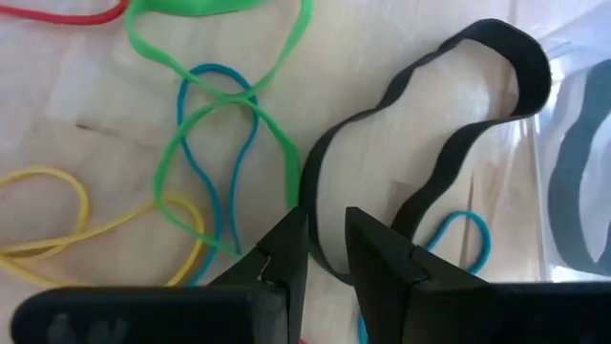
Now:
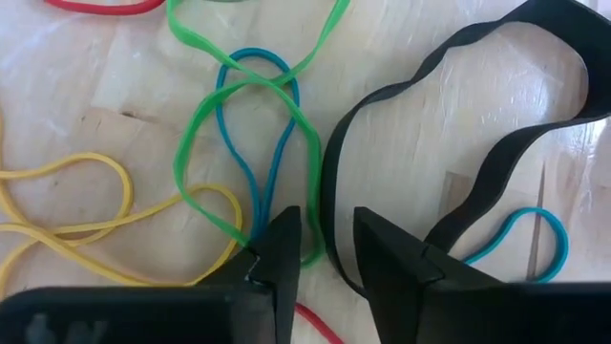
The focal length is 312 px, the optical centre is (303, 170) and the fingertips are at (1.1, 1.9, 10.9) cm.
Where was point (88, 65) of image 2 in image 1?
[38, 75]
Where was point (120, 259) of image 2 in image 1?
[78, 274]
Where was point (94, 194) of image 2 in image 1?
[47, 209]
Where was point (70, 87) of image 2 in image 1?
[18, 96]
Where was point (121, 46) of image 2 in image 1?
[75, 56]
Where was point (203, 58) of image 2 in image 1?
[162, 71]
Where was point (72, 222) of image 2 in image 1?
[22, 239]
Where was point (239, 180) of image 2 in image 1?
[198, 191]
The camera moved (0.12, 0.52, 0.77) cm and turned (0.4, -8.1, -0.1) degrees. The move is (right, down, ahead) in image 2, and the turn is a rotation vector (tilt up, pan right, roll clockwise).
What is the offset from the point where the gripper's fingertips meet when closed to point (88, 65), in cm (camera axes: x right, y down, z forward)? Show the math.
In image 1: (38, 75)
Lens distortion: small
With the camera's turn undone = (38, 75) rotated by (-0.4, 8.1, 0.1) degrees = (107, 86)
Parallax in y = 86 - 65 = 21 px
Pixels from centre = 86 - 170 = -84 px
Depth = (focal length × move down - pixels from centre × move ahead) / parallax = (312 × 0.52 - (-84) × 0.77) / 21 = (162.24 - (-64.68)) / 21 = 226.92 / 21 = 10.8 cm
Right of the camera ≈ -7.6 cm
Down from the camera ≈ -3.7 cm
Offset = (right, down, depth) - fingertips = (-7.6, -3.7, 10.8) - (1.1, 1.9, 10.9) = (-8.7, -5.6, -0.1) cm
Between the fingers? no
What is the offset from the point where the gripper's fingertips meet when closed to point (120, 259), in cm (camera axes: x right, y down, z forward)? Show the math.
In image 1: (78, 274)
Lens distortion: small, but the parallax is too slight for a reliable depth
Estimated depth ≈ 10.0 cm
Right of the camera = (x - centre x) × depth / focal length = (120 - 303) × 10.0 / 312 = -5.9 cm
Down from the camera = (y - centre y) × depth / focal length = (259 - 170) × 10.0 / 312 = 2.9 cm
Offset = (right, down, depth) - fingertips = (-5.9, 2.9, 10.0) - (1.1, 1.9, 10.9) = (-7.0, 1.0, -0.9) cm
Between the fingers? no
